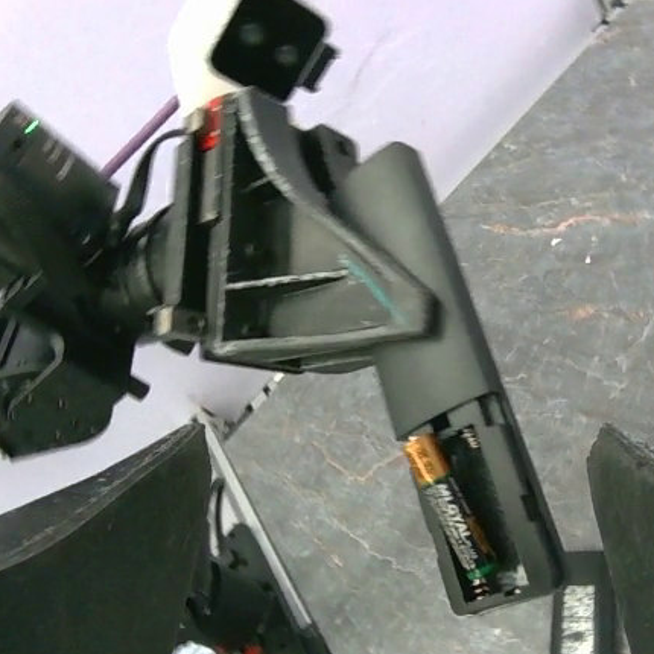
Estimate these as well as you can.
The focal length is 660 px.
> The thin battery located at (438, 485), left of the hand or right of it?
right
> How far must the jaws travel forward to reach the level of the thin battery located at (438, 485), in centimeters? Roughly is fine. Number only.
1
